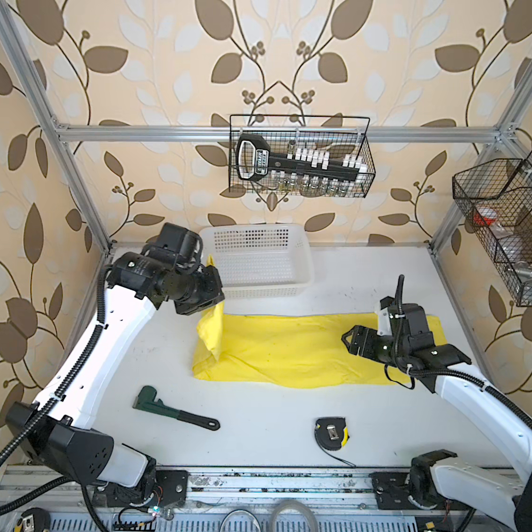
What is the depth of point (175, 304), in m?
0.673
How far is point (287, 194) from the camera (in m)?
1.117
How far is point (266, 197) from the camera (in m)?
1.117
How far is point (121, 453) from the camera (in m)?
0.568
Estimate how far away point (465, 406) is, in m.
0.531
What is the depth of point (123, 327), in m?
0.454
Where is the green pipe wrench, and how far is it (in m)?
(147, 399), 0.867 m
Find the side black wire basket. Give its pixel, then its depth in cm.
(528, 217), 81.7 cm
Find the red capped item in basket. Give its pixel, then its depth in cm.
(484, 216), 82.4 cm
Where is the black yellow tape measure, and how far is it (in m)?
(332, 434), 0.804 m
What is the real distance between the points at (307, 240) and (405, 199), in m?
0.347
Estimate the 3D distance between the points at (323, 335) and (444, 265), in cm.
58.8
